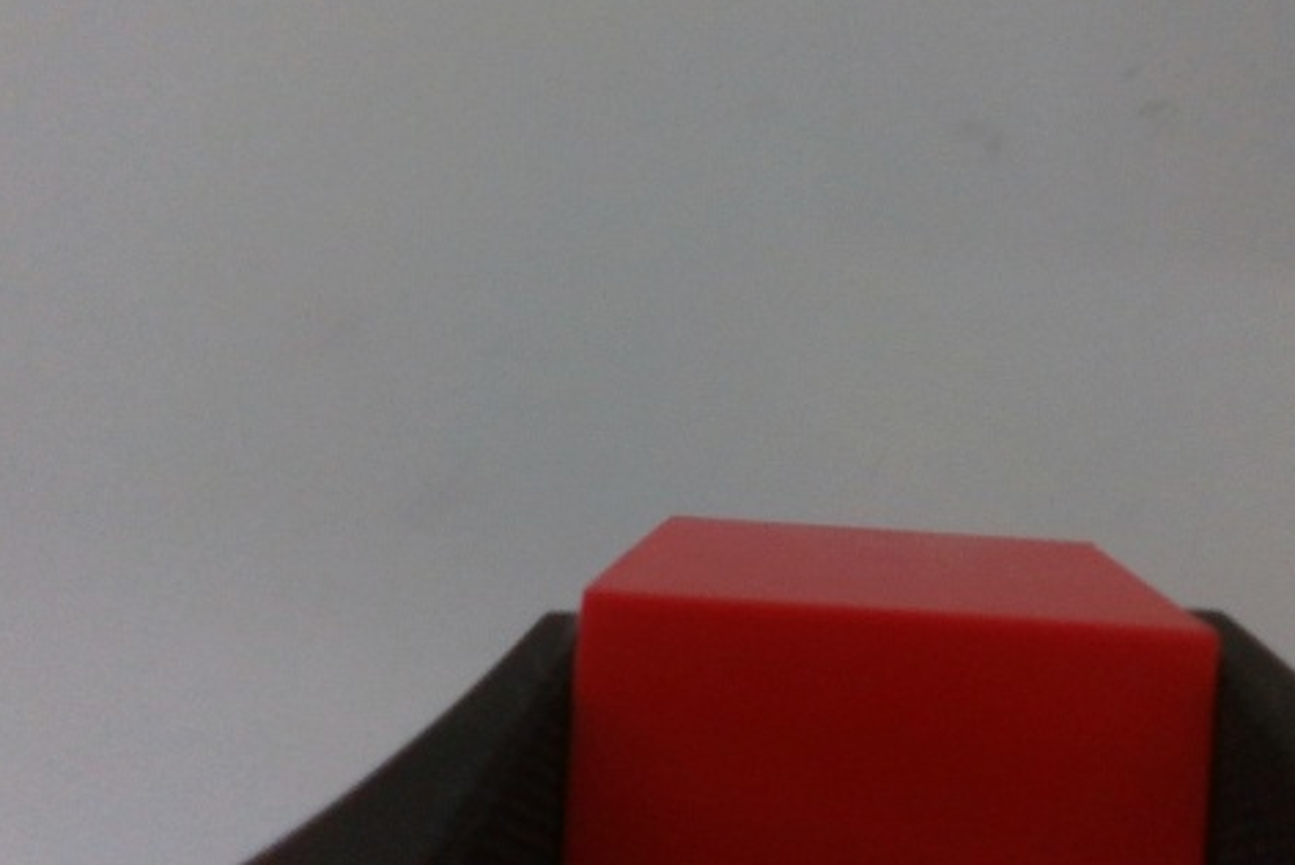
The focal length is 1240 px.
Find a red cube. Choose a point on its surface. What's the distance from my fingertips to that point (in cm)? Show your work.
Where the fingertips would meet: pixel (864, 711), depth ≈ 11.9 cm
Red cube: pixel (890, 698), depth ≈ 10.0 cm
Forward = object depth - fingertip depth = 10.0 - 11.9 = -1.9 cm
Right of the fingertips ≈ 0.1 cm
Down from the fingertips ≈ -0.6 cm
Straight-line distance = √(forward² + right² + down²) = √((-1.9)² + 0.1² + (-0.6)²) = 2.0 cm
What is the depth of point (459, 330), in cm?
24.4
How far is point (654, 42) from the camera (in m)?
0.24
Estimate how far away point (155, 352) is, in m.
0.25
